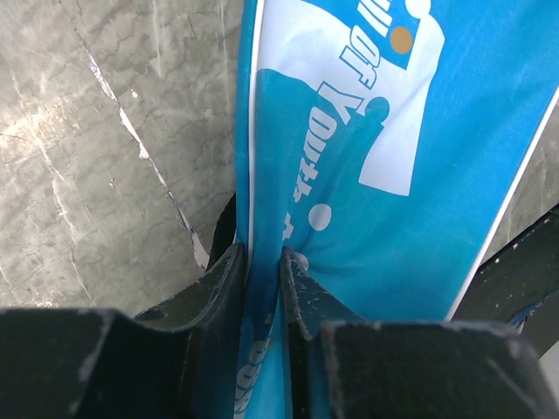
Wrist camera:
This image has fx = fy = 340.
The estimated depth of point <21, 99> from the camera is 12.8 cm.
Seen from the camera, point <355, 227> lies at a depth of 17.5 cm.
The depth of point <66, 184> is 13.8 cm.
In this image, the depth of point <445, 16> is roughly 18.3 cm.
